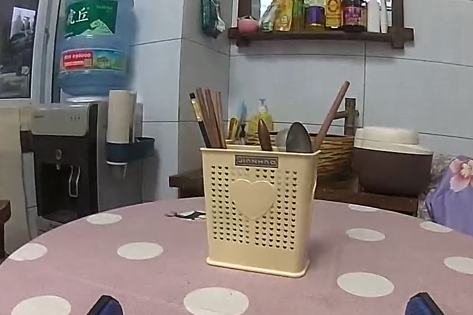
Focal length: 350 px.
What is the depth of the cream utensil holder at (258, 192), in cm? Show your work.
True size ≈ 13.2 cm
Edges: (206, 205), (310, 215)
Size in the image = √((310 − 206)² + (215 − 205)²) = 104 px
Distance from the camera = focal length × true size ÷ size in the image = 350 × 13.2 ÷ 104 = 44.4 cm
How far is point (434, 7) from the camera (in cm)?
116.7
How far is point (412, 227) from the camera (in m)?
0.65
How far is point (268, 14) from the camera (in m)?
1.31
